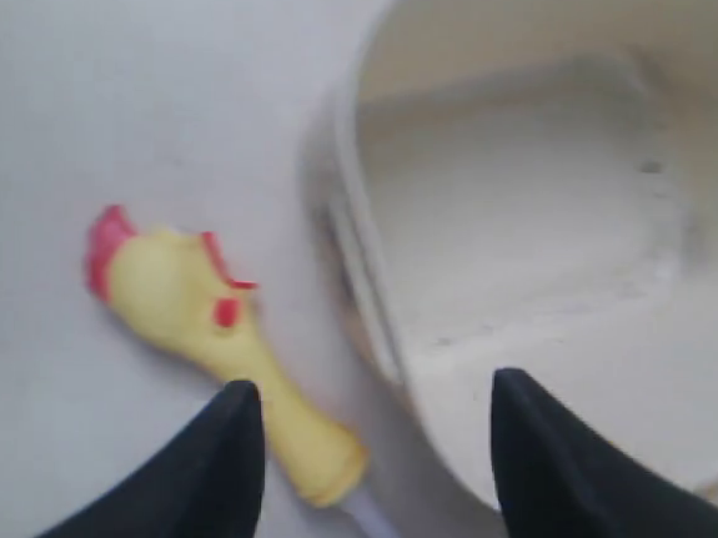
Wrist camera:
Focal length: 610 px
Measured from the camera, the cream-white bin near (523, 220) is 14.3 in away.
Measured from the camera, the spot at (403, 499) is 14.3 in away.
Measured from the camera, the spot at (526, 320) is 14.3 in away.
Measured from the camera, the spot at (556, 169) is 14.5 in away.
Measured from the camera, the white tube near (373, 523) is 14.1 in away.
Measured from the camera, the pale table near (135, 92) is 12.2 in away.
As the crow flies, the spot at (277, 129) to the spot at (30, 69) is 4.7 in.
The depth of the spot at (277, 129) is 12.9 in.
